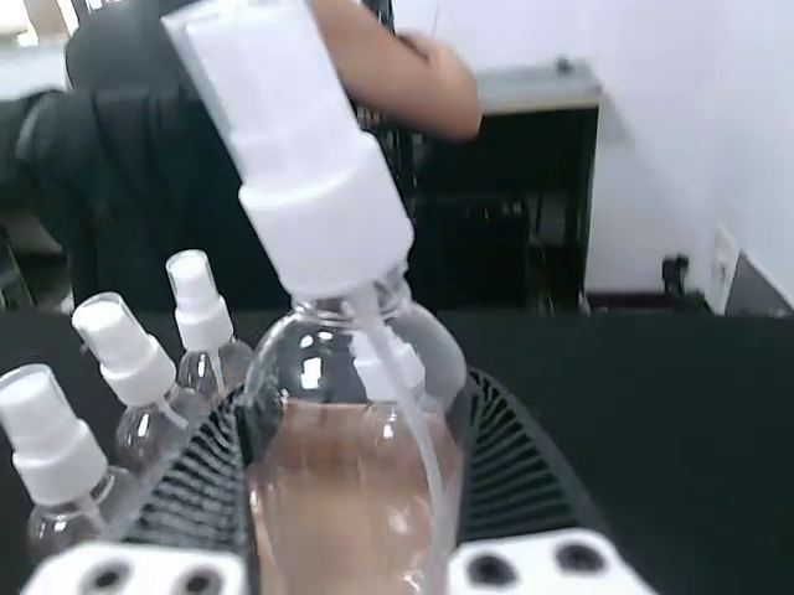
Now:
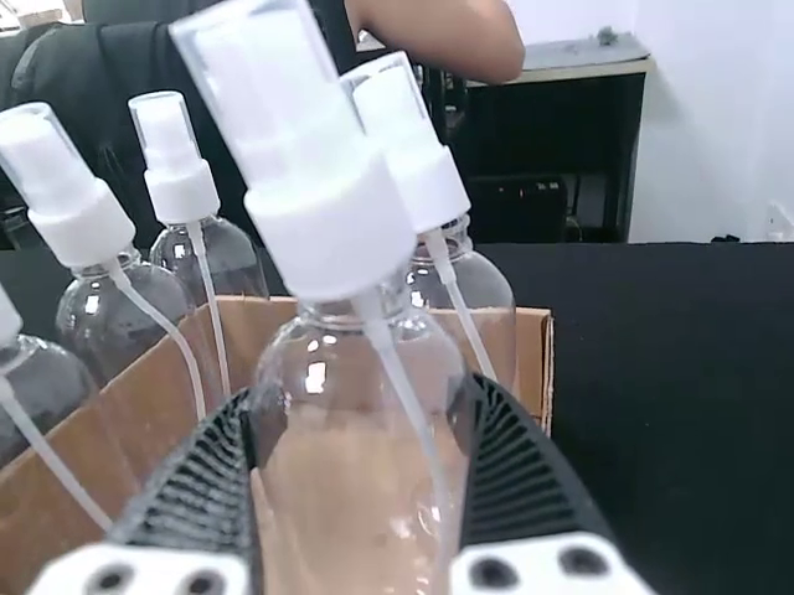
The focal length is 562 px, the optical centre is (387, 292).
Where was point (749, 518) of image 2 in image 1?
[639, 556]
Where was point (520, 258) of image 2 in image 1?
[476, 328]
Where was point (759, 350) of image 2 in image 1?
[660, 413]
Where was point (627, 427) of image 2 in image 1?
hidden
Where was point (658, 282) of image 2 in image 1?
[586, 349]
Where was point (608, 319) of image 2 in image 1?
[545, 384]
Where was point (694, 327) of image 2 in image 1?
[611, 392]
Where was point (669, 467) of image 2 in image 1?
hidden
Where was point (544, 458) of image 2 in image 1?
on the gripper
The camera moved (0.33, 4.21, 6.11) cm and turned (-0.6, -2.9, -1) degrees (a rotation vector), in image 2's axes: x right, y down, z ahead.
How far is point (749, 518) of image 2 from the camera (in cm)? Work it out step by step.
Same point in image 1: (639, 556)
Lens distortion: small
Without the rotation = (639, 556) rotated by (0.6, 2.9, 1) degrees = (668, 560)
Shift in x = 668 − 749 = -81 px
Pixels from centre = 668 − 387 = 281 px
Depth = (focal length × move right − pixels from centre × move ahead) ÷ shift = (562 × 0.33 − 281 × 6.11) ÷ (-81) = (185.46 − 1716.91) ÷ (-81) = -1531.45 ÷ (-81) = 18.9 cm
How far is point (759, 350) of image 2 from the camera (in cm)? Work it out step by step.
Same point in image 1: (660, 413)
Lens distortion: small
Without the rotation = (660, 413) rotated by (0.6, 2.9, 1) degrees = (693, 415)
Shift in x = 693 − 759 = -66 px
Pixels from centre = 693 − 387 = 306 px
Depth = (focal length × move right − pixels from centre × move ahead) ÷ shift = (562 × 0.33 − 306 × 6.11) ÷ (-66) = (185.46 − 1869.66) ÷ (-66) = -1684.2 ÷ (-66) = 25.5 cm
